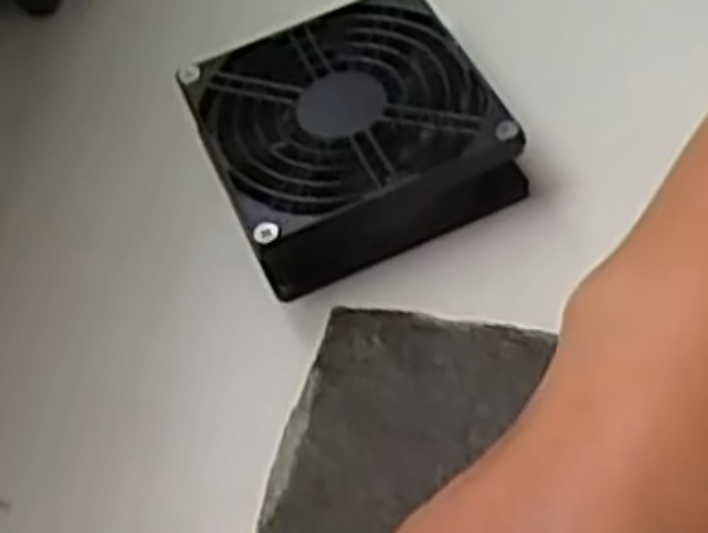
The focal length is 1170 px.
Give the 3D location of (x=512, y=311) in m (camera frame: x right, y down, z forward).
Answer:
(0.049, 0.014, 0.360)

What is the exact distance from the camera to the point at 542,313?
0.357 metres

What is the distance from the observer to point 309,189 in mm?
370

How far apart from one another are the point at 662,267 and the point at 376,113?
129 mm

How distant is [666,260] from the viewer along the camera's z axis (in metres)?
0.289

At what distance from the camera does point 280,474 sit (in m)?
0.335

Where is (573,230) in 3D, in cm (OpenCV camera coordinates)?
(7.2, -1.2, 37.9)

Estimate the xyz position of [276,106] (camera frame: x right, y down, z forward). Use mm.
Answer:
(-26, -54, 395)

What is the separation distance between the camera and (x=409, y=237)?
1.247ft

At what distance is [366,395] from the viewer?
0.348 metres

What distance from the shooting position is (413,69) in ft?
1.285

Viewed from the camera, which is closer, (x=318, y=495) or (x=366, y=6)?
(x=318, y=495)

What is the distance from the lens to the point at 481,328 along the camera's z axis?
1.178 feet

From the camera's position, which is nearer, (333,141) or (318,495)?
(318,495)

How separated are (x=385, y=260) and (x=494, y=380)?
0.058 m

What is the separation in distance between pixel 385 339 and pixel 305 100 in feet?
0.290

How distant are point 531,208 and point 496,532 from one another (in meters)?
0.153

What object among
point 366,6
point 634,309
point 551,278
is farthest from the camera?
point 366,6

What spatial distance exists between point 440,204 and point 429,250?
0.017 meters

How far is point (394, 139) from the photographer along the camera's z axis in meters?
0.376

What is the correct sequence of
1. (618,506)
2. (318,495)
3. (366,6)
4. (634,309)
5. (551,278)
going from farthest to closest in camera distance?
(366,6), (551,278), (318,495), (634,309), (618,506)

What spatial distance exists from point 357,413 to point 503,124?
0.334 ft

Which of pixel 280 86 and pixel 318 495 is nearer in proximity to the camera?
pixel 318 495
